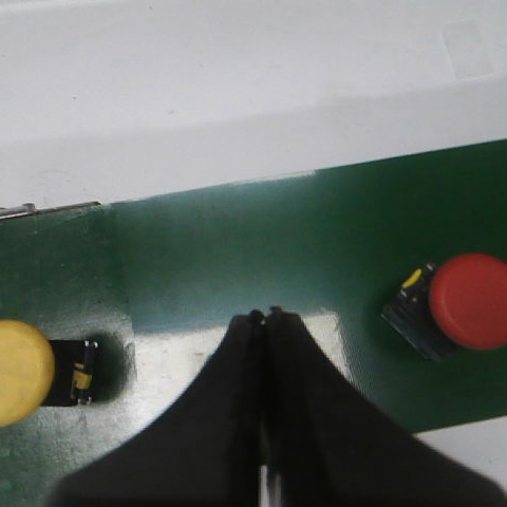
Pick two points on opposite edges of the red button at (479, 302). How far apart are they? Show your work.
True size ≈ 4.1 cm
Opposite edges: (479, 254), (479, 349)
Size in pixels = 349 - 254 = 95 px
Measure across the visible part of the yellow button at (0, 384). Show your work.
True size ≈ 4.1 cm
Opposite edges: (0, 320), (0, 426)
Size in pixels = 426 - 320 = 106 px
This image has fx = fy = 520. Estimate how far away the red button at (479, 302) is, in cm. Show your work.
Distance = focal length * true size / size in pixels = 520 * 4.1 / 95 = 22.4 cm
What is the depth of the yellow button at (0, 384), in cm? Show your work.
Distance = focal length * true size / size in pixels = 520 * 4.1 / 106 = 20.1 cm
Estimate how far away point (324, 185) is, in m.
0.290
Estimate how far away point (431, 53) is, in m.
0.392
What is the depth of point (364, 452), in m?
0.066
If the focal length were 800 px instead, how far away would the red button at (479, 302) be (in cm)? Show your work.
Distance = focal length * true size / size in pixels = 800 * 4.1 / 95 = 34.5 cm
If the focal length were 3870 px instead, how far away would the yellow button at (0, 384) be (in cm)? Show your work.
Distance = focal length * true size / size in pixels = 3870 * 4.1 / 106 = 149.7 cm
